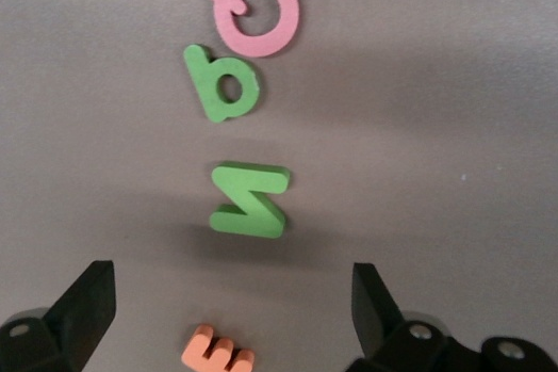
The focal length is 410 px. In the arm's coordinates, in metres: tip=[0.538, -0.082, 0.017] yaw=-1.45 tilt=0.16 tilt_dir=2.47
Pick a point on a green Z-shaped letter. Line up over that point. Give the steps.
Green Z-shaped letter: at (245, 183)
Where the gripper would land: (243, 254)
Error right in the image ~ 0.003 m
Error up in the image ~ 0.037 m
Image right, in the arm's axes = (cos(yaw), sin(yaw)) = (cos(-1.45), sin(-1.45)) = (0.121, -0.993)
Image up, in the arm's axes = (-sin(yaw), cos(yaw)) = (0.993, 0.121)
Move = error right * image right + error up * image up = 0.003 * (0.121, -0.993) + 0.037 * (0.993, 0.121) = (0.037, 0.001) m
New position = tip + move = (0.538, -0.082) + (0.037, 0.001) = (0.575, -0.081) m
Distance to move = sqrt(0.037**2 + 0.001**2) = 0.037 m
Lined up before moving (within 0.02 m)? 0.037 >= 0.02, so no
